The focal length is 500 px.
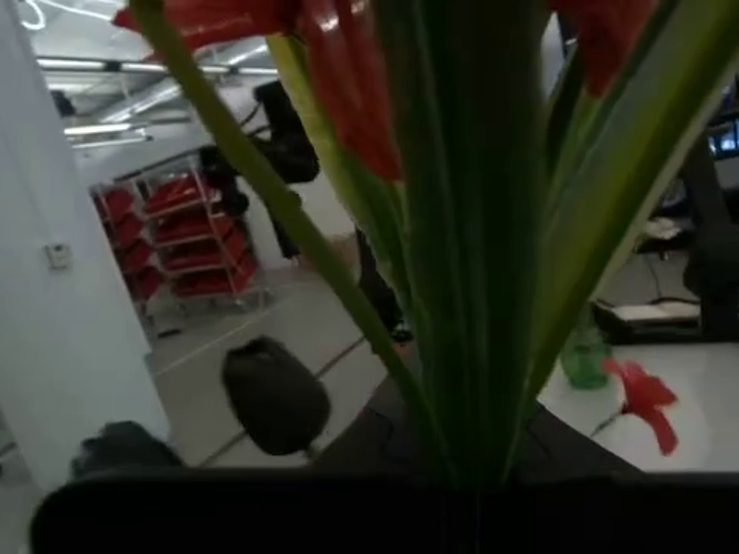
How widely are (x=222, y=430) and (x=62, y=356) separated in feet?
2.88

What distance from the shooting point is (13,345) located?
240.3 cm

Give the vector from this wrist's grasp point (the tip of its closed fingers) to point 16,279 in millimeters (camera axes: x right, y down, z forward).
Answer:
(-1636, -8, 2243)

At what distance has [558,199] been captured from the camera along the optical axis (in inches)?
2.82

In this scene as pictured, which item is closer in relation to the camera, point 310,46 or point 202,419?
point 310,46

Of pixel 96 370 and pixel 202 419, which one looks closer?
pixel 96 370

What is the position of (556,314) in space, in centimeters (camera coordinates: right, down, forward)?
(2.8, 0.6, 7.3)

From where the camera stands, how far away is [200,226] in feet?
15.97

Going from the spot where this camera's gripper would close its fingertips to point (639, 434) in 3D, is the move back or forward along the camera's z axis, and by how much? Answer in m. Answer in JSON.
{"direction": "forward", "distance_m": 0.476}

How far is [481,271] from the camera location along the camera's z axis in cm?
6.3

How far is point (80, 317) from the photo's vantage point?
8.273 ft

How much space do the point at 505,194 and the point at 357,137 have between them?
2.6 cm

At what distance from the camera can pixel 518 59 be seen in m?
0.05

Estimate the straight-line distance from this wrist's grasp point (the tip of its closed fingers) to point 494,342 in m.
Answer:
0.04

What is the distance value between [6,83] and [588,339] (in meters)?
2.70

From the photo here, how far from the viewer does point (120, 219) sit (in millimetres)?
4742

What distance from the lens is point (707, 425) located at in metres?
0.57

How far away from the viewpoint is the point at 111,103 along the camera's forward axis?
15.964 feet

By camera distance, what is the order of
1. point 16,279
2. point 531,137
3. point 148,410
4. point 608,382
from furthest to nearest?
point 148,410
point 16,279
point 608,382
point 531,137

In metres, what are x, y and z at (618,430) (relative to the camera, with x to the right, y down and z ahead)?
(0.310, 0.191, 0.606)

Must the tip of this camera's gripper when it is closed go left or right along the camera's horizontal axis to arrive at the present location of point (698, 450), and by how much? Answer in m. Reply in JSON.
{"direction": "right", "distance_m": 0.350}

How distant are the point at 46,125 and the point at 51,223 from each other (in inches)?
18.58

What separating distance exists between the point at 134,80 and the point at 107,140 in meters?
0.64

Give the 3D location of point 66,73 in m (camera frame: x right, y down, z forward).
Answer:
(-2.712, -1.832, 4.581)

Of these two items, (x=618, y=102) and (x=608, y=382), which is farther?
(x=608, y=382)

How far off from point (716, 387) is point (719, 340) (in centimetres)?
13.9

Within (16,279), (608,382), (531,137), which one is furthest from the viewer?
(16,279)
